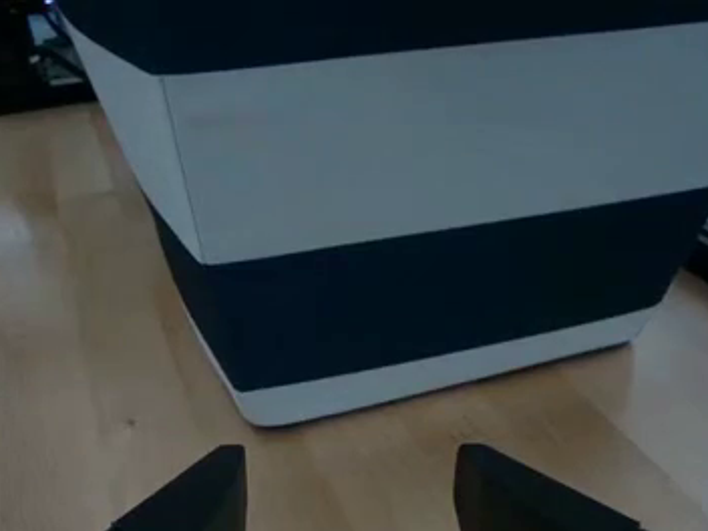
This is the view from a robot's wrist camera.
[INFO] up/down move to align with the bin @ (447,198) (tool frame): 1 inch up
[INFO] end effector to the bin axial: 6 inches
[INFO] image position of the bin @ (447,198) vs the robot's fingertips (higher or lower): Higher
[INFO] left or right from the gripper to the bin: Right
